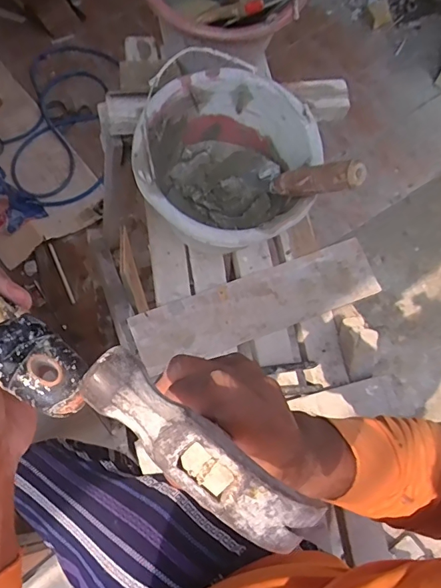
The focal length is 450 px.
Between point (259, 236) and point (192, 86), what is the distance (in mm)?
239

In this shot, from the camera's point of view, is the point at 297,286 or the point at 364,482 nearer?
the point at 364,482

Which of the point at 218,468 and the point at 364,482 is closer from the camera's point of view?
the point at 218,468

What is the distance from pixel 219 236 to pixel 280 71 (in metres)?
2.196

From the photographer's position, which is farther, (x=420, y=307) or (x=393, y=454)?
(x=420, y=307)

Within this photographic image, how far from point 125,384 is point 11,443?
92 mm

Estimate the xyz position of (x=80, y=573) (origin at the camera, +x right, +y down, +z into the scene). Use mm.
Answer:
(-182, 366, 523)

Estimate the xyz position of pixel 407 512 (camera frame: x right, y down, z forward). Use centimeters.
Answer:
(14.7, 17.3, 34.6)

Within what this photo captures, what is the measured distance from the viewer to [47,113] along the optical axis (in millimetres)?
2562

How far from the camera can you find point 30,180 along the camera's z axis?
2.444m

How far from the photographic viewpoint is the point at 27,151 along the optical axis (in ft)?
8.255

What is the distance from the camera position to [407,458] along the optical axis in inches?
13.37

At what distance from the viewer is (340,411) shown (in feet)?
2.118

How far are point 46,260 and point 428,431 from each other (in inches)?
86.20

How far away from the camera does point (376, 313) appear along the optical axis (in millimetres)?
2457

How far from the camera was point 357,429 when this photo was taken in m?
0.339

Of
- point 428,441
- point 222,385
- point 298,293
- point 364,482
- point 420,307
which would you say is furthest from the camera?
point 420,307

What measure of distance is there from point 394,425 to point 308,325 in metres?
0.370

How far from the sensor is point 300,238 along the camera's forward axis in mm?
778

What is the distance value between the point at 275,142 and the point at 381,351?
1957 mm

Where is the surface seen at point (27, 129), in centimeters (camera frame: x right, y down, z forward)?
(-109.7, -91.4, 261.3)

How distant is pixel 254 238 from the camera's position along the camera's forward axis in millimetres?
601

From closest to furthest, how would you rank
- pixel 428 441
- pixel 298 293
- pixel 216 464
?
pixel 216 464
pixel 428 441
pixel 298 293
